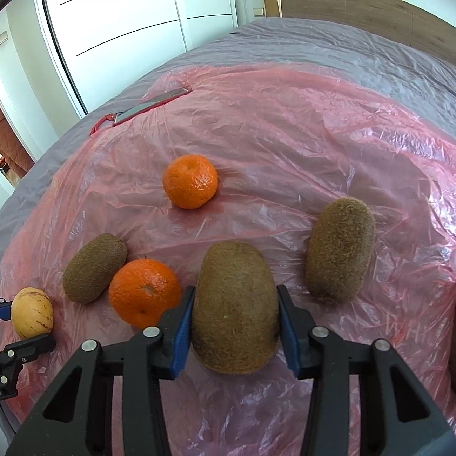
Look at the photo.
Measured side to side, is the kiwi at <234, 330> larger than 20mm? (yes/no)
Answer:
Yes.
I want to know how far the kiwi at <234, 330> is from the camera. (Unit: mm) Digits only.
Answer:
84
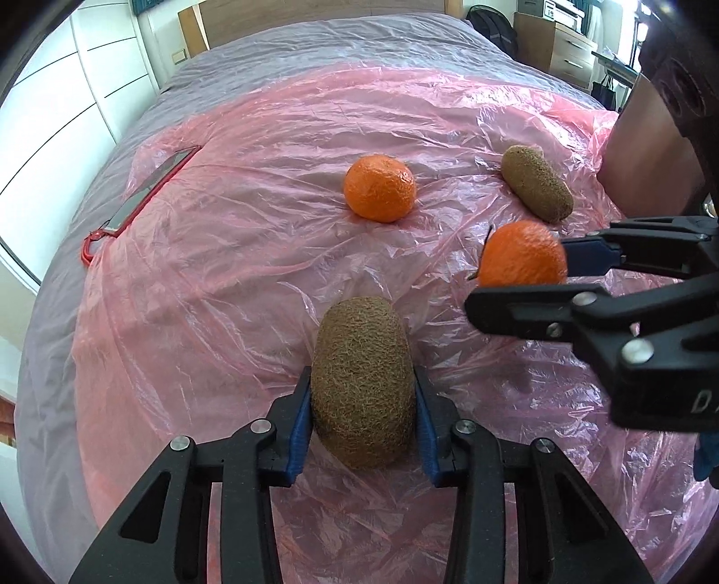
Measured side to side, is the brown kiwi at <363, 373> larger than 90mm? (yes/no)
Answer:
No.
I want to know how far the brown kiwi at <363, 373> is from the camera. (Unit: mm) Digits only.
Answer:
92
